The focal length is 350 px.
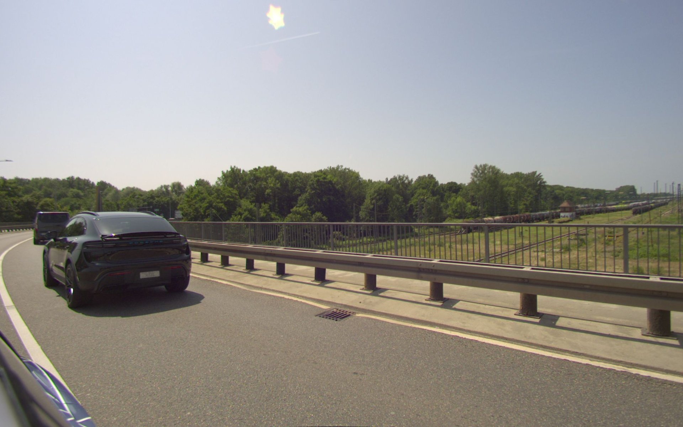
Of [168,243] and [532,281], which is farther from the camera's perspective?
[532,281]

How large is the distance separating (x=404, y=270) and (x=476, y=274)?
35.1ft

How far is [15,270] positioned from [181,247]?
9304 mm

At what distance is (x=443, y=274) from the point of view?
174ft

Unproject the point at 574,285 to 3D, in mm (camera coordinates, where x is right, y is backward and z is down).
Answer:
(27864, -41550, 8284)

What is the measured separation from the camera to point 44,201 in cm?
6575

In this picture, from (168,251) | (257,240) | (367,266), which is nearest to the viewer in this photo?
(168,251)

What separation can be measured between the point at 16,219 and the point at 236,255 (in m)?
73.3

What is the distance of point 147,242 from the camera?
17.1ft

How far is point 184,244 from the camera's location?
18.5 ft

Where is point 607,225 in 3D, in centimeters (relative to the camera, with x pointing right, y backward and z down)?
(480, -629, 23)

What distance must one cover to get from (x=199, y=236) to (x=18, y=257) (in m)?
14.8

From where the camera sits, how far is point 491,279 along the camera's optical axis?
45551 mm

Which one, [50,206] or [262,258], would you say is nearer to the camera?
[262,258]

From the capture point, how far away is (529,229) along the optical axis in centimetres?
707

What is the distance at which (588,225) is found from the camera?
21.2ft

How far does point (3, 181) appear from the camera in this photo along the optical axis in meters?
64.6

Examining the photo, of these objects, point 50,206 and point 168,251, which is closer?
point 168,251

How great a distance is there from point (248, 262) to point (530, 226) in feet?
21.4

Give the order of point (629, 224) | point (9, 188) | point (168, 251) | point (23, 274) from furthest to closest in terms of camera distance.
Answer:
point (9, 188) → point (23, 274) → point (629, 224) → point (168, 251)

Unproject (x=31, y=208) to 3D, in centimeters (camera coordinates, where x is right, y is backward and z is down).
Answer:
(-5552, -6473, -72)

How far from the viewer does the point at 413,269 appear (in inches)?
2171

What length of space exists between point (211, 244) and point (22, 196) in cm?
8244
